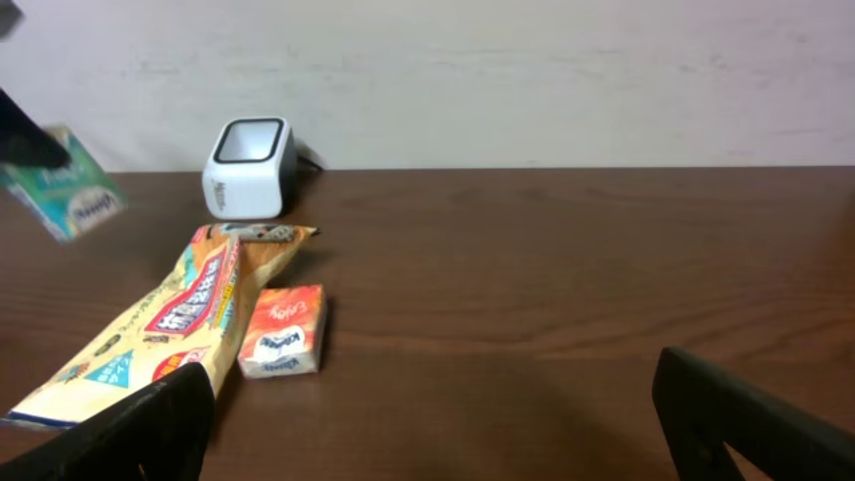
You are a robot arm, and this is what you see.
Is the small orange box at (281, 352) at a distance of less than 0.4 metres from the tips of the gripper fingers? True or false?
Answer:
True
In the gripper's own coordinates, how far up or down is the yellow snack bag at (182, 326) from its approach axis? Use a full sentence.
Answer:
The up/down offset of the yellow snack bag at (182, 326) from the tool axis, in gripper coordinates, is 0.110 metres down.
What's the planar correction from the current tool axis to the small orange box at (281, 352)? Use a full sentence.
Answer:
In the gripper frame, pointing the fingers straight at the small orange box at (281, 352) calls for a shift of 0.096 metres left and 0.117 metres down.
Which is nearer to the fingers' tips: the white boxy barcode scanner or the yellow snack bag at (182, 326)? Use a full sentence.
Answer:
Of the white boxy barcode scanner and the yellow snack bag, the one with less distance to the fingertips is the yellow snack bag.
